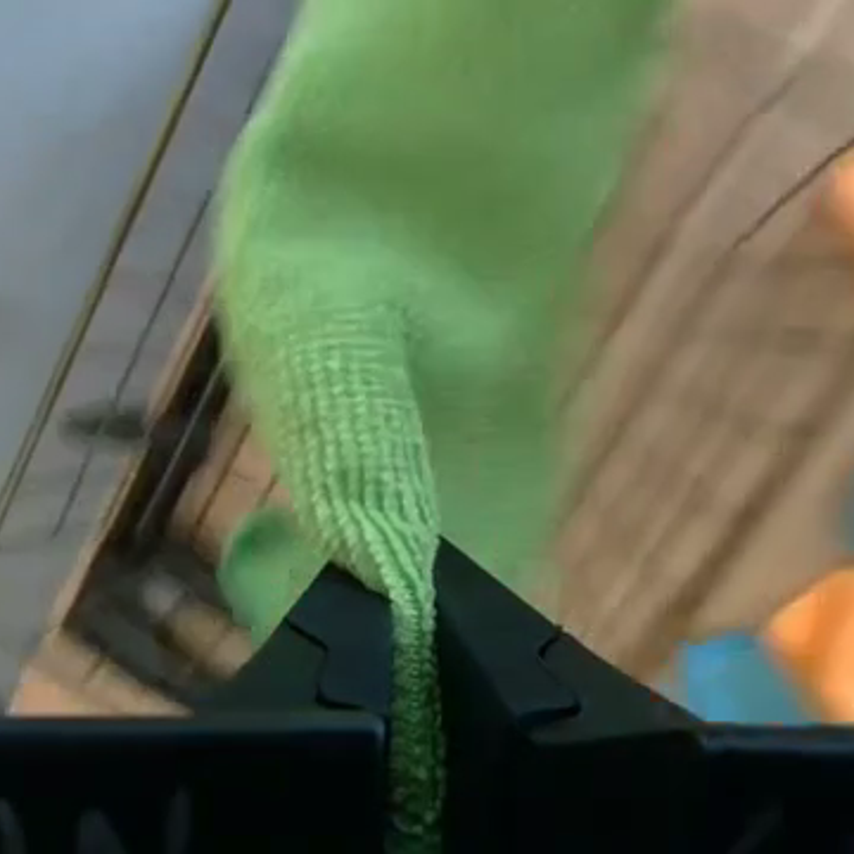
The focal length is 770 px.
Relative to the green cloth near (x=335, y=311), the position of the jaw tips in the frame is lower.
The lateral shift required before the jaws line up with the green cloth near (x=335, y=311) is 1.0 cm to the left.
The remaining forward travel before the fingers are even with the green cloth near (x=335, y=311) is 1.7 cm.
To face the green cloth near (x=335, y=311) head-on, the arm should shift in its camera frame up.
